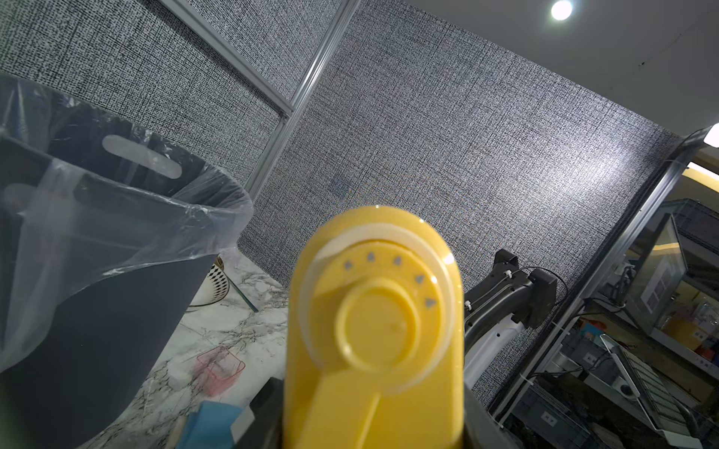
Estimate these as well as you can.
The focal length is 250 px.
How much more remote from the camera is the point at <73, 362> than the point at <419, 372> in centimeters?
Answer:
14.2 centimetres farther.
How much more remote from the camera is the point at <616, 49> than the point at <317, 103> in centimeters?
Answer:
54.6 centimetres farther.
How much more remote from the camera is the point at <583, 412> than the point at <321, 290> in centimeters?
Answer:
146.9 centimetres farther.
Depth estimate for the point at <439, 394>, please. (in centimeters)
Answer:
Depth: 6.4 centimetres.
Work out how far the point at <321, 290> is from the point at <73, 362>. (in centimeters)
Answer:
About 28.1 centimetres, straight-line.
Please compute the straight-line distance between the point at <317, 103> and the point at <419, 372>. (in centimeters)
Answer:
Somewhere around 90.2 centimetres.
